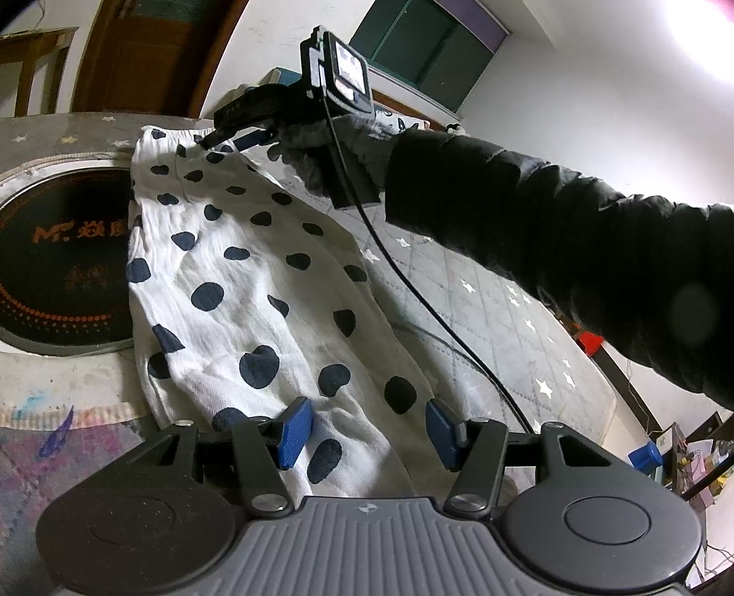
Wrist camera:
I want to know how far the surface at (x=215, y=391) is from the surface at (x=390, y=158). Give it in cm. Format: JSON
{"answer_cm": 23.1}
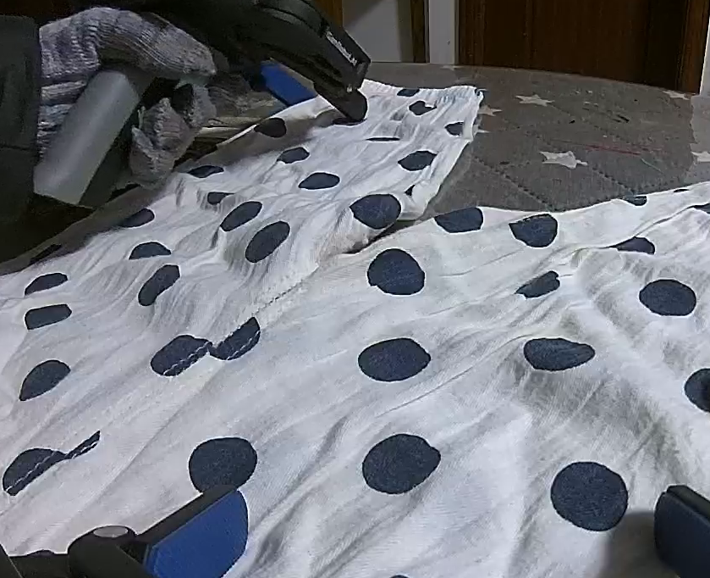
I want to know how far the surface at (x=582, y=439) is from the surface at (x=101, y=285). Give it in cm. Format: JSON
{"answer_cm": 20.4}
